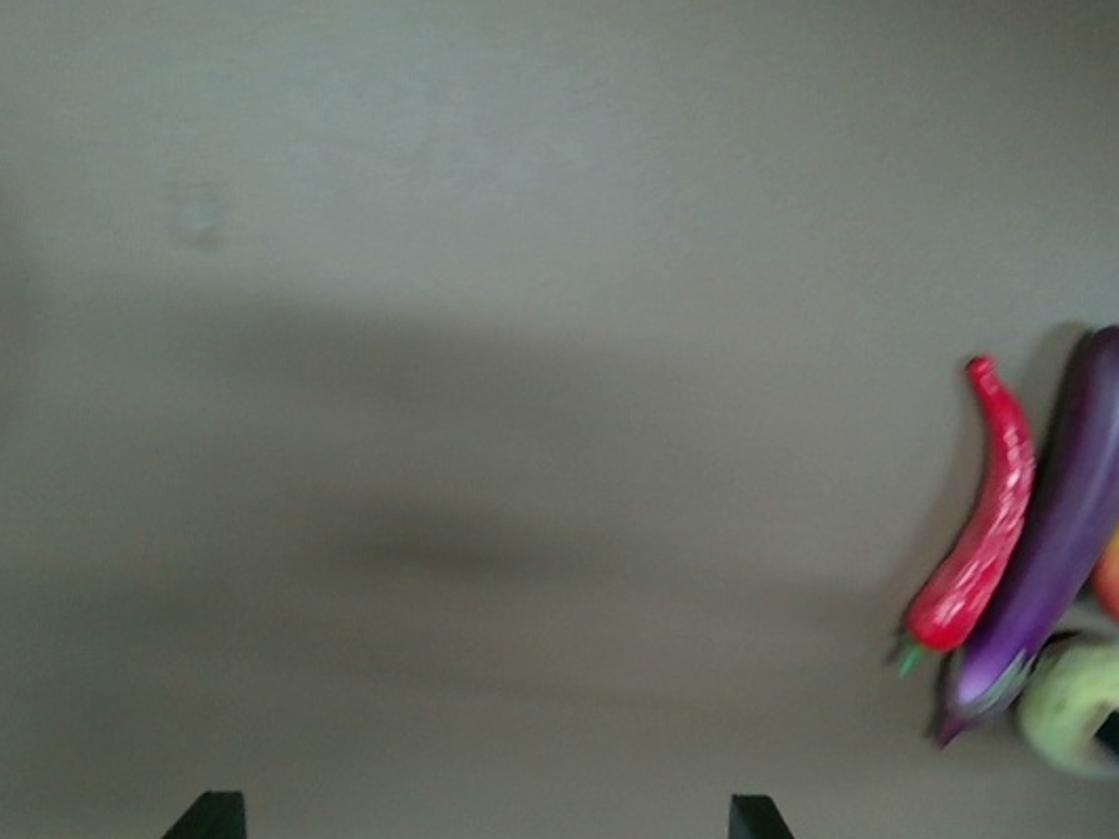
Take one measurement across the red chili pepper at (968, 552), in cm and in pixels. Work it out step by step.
Physical span ≈ 14.3 cm
Edge pixels: (944, 651), (1008, 391)
Span in the image = √((1008 - 944)² + (651 - 391)²) = 268 px
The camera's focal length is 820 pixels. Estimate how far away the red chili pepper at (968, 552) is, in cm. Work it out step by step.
Distance from the camera = focal length · physical span / span in the image = 820 · 14.3 / 268 = 43.8 cm
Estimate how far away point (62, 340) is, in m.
0.353
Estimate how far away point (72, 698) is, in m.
0.404
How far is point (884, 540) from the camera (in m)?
0.447
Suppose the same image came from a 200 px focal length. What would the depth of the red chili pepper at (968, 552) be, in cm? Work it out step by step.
Distance from the camera = focal length · physical span / span in the image = 200 · 14.3 / 268 = 10.7 cm
